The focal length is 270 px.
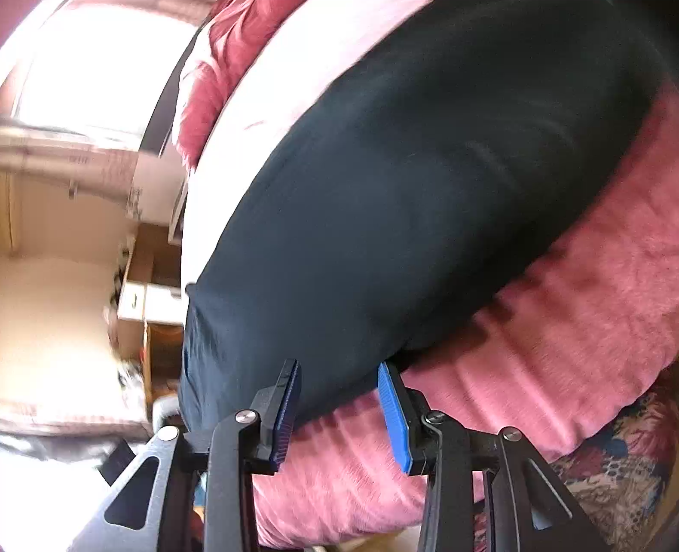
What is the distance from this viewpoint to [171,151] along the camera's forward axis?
59.11 inches

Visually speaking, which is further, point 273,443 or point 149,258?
point 149,258

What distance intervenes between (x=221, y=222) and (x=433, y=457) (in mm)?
422

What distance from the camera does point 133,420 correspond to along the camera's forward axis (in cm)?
89.3

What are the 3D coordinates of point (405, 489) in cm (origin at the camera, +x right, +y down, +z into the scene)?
(4.2, 12.9, 11.8)

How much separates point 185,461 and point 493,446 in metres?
0.100

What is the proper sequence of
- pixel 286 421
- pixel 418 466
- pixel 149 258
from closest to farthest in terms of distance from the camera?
pixel 418 466, pixel 286 421, pixel 149 258

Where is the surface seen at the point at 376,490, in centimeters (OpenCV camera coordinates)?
(2.5, 14.0, 13.1)

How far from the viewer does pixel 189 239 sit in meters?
0.677

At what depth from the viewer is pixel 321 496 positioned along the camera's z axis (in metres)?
0.160

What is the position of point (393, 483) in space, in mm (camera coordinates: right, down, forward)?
(34, 127, 125)

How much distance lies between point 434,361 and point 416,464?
0.077 m

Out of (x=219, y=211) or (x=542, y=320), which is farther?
(x=219, y=211)

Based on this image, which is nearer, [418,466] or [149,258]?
[418,466]

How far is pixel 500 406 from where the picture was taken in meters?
0.095

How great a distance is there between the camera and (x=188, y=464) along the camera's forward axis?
58 mm

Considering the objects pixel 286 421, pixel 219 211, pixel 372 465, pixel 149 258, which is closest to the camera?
pixel 286 421

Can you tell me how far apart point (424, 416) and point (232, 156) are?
519 millimetres

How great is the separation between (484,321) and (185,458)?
0.137 m

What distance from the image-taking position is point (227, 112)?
0.729m

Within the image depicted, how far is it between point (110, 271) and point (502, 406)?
274.5cm

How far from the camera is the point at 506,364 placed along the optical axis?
0.323 ft

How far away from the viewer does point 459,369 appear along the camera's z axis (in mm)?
117
